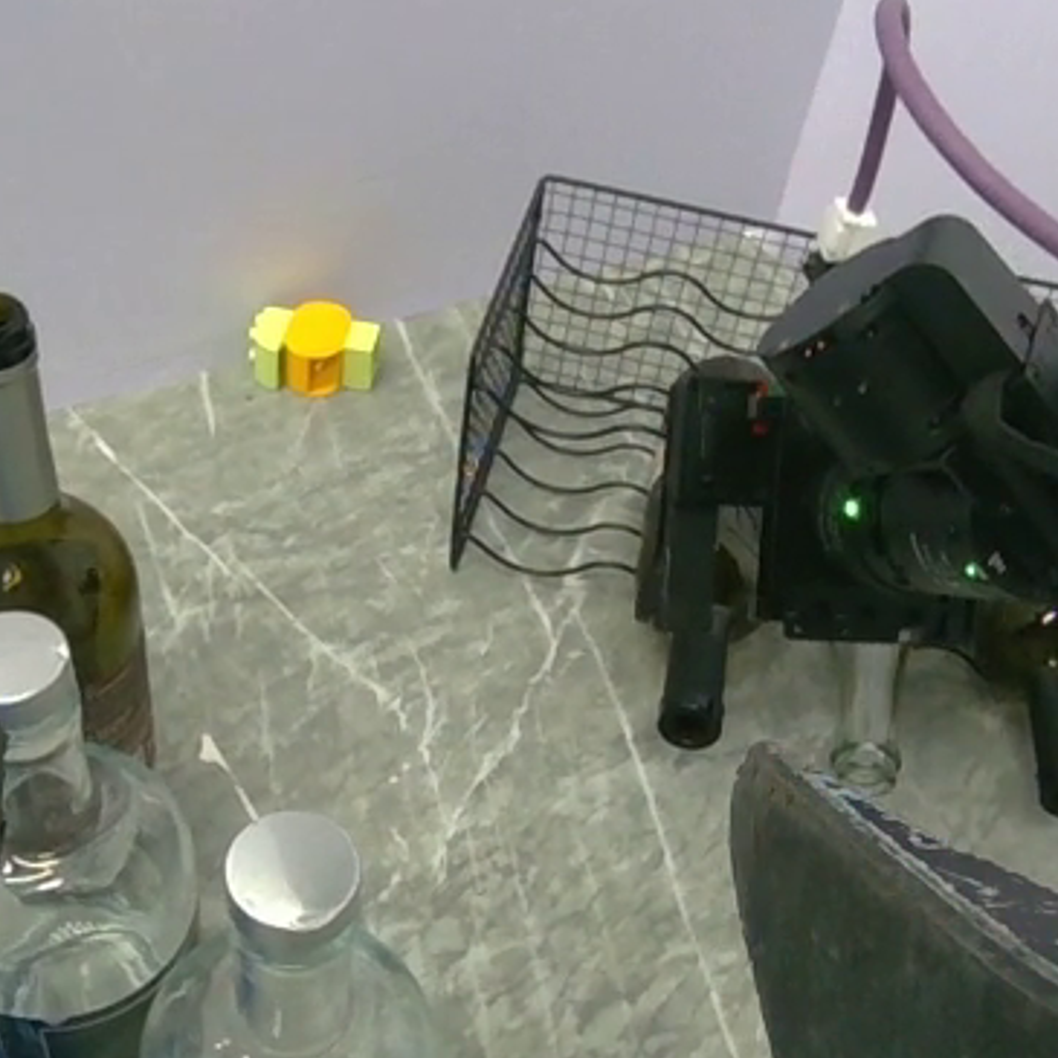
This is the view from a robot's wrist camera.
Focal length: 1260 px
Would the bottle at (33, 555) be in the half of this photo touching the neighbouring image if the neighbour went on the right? No.
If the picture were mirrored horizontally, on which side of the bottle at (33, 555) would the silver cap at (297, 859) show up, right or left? Left.
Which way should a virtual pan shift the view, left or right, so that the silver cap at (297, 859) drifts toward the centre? Left.
